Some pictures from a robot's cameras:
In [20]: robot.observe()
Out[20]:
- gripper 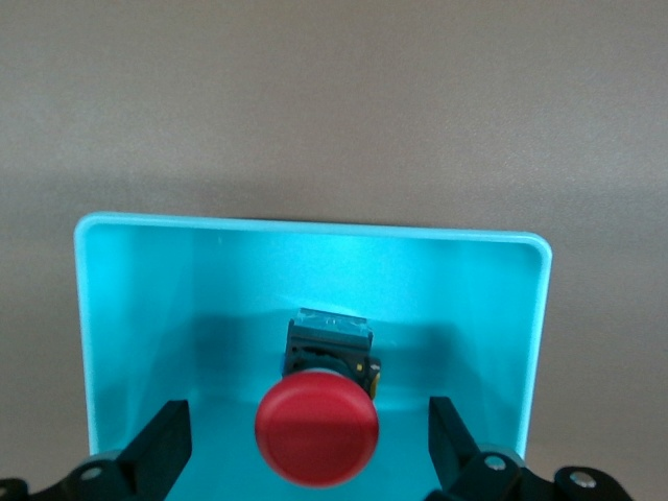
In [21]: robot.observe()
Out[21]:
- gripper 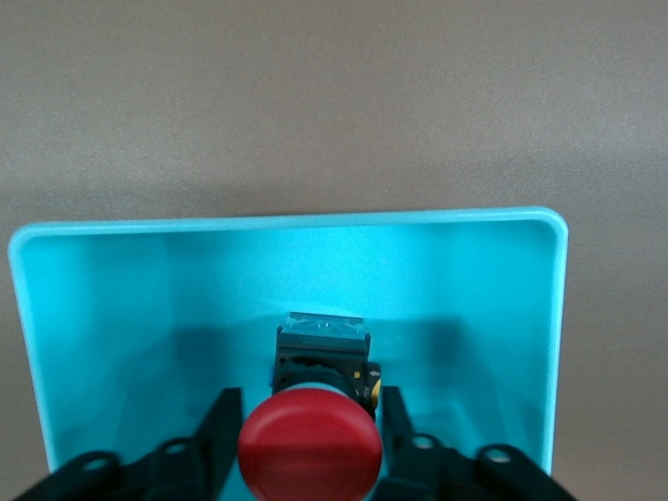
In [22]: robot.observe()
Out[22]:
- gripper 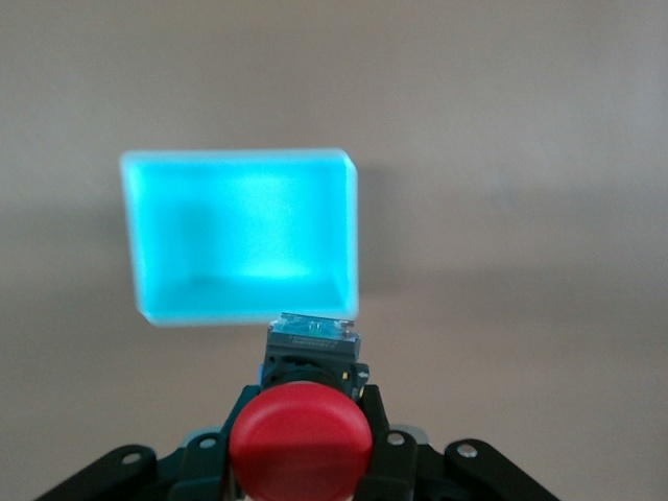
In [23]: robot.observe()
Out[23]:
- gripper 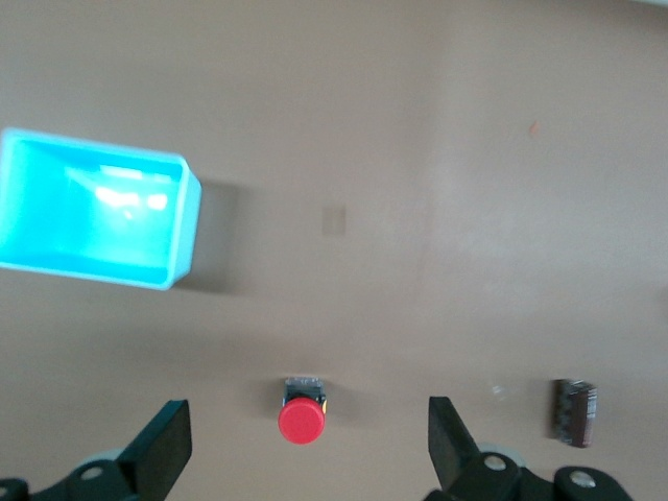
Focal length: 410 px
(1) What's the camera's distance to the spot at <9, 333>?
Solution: 38.8 centimeters.
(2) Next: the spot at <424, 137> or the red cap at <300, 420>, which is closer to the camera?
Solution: the red cap at <300, 420>
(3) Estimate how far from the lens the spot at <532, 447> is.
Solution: About 42.8 centimeters.
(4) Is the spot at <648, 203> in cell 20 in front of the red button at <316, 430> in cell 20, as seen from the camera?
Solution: No.
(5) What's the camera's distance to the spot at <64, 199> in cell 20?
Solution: About 19.2 centimeters.
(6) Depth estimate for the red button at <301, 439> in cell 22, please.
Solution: Depth: 10.8 centimeters.
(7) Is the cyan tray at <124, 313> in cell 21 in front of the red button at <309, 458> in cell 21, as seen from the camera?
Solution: No.
